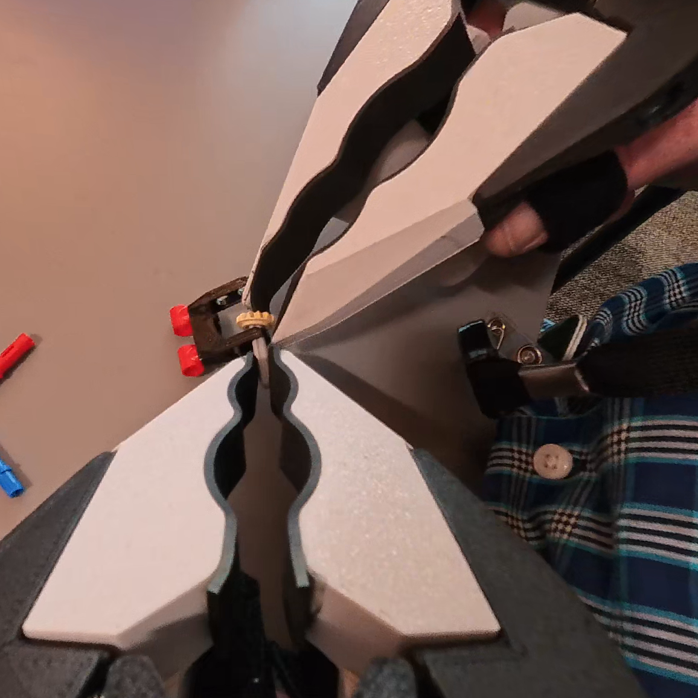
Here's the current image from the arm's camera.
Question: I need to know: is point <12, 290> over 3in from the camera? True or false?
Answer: True

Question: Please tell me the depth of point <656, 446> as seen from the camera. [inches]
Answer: Around 4.4in

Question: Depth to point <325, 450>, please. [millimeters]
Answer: Around 93mm

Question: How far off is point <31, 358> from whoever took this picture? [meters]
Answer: Around 0.146m

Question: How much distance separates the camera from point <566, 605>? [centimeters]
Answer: Around 6.9cm

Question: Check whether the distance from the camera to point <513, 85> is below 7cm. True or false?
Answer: False

